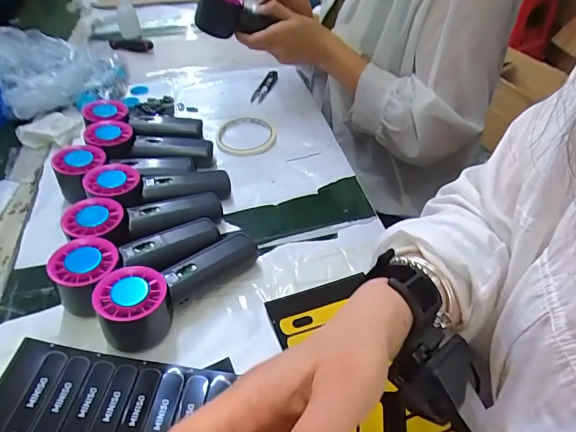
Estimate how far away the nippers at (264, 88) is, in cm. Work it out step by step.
Opposite edges: (275, 70), (251, 103)
Real size ≈ 7.1 cm
Apparent size = √((275 − 251)² + (103 − 70)²) = 41 px
Focal length ≈ 410 px
Depth = focal length × real size ÷ apparent size = 410 × 7.1 ÷ 41 = 71.0 cm
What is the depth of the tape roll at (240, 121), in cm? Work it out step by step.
Opposite edges: (215, 136), (276, 136)
Real size ≈ 8.9 cm
Apparent size = 276 − 215 = 61 px
Depth = focal length × real size ÷ apparent size = 410 × 8.9 ÷ 61 = 59.8 cm
